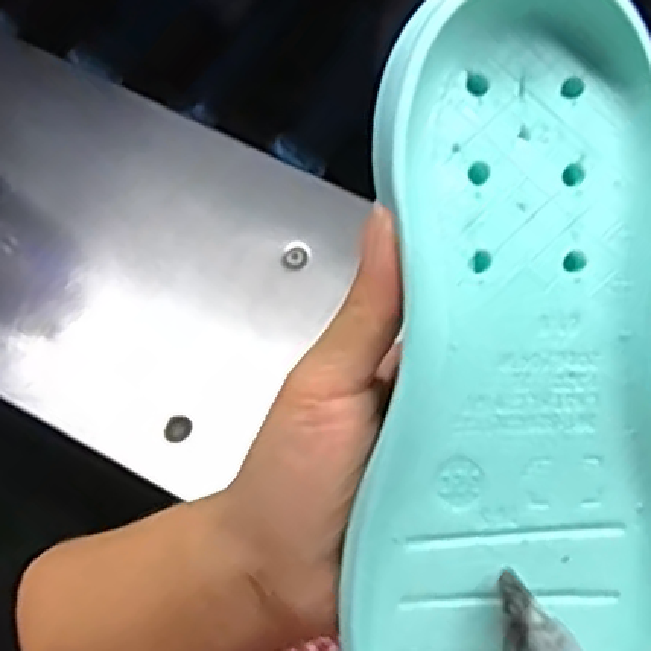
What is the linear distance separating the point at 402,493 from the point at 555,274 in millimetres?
71

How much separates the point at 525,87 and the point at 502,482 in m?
0.105

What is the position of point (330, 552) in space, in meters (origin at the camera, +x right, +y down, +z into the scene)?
(0.002, 0.062, 0.260)

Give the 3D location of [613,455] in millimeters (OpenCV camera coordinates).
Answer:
(78, 35, 252)

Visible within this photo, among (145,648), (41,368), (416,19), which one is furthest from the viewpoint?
(41,368)

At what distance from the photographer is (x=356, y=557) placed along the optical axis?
0.250 m

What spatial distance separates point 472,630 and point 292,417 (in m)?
0.076

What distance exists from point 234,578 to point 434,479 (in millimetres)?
64

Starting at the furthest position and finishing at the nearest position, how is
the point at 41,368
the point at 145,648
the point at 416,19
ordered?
1. the point at 41,368
2. the point at 145,648
3. the point at 416,19

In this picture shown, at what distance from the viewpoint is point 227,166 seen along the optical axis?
704 mm

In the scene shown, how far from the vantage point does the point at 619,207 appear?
0.809 ft

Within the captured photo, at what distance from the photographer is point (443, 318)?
9.74 inches

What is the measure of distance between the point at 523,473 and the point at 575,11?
0.120 m

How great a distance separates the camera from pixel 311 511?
257 mm

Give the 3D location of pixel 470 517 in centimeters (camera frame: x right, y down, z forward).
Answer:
(3.9, 5.2, 25.4)

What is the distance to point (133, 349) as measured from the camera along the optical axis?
677mm

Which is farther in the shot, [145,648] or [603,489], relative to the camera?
[145,648]

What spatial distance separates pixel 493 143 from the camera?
248mm

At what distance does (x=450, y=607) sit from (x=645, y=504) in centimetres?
6.0

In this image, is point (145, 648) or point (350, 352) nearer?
point (350, 352)

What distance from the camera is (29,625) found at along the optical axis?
290 millimetres

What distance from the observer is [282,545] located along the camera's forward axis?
0.859ft

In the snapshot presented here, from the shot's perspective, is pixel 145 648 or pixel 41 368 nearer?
pixel 145 648
